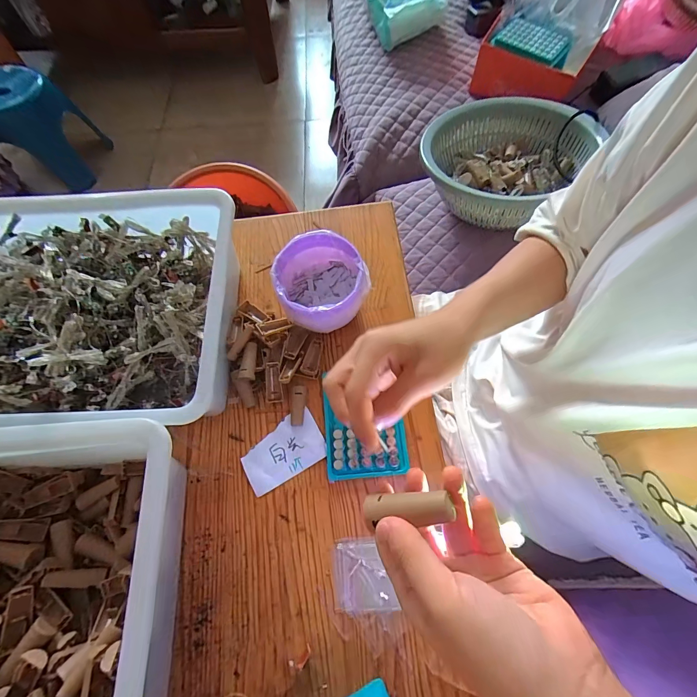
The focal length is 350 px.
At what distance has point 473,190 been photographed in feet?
1.68

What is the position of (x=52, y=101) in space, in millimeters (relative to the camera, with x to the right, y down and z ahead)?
(-959, -799, 1131)

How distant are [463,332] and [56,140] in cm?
148.8

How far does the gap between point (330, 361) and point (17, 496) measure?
359 mm

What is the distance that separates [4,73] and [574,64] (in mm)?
1577

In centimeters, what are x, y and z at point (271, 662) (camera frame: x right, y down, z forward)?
(-7.8, 31.5, 35.0)

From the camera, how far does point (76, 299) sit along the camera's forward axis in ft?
1.25

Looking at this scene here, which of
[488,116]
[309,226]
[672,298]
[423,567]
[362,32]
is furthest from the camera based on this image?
[362,32]

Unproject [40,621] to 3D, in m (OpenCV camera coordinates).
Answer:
(-0.265, 0.235, 0.300)

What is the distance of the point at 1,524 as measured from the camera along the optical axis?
0.35 m

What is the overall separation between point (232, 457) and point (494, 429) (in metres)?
0.32

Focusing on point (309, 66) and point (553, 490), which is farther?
point (309, 66)

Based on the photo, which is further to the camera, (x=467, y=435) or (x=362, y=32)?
(x=362, y=32)

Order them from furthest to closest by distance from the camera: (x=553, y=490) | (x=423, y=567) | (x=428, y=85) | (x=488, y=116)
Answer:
(x=428, y=85)
(x=488, y=116)
(x=553, y=490)
(x=423, y=567)

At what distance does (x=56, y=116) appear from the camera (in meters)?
1.17

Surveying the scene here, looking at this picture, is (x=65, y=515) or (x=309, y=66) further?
(x=309, y=66)

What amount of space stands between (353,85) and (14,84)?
42.80 inches

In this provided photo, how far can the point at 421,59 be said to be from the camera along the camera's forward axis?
778 millimetres

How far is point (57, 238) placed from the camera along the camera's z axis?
45.2 cm

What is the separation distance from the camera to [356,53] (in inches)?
32.86

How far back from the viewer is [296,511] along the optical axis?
0.40 m

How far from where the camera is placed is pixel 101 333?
405 mm

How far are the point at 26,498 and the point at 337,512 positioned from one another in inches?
12.62
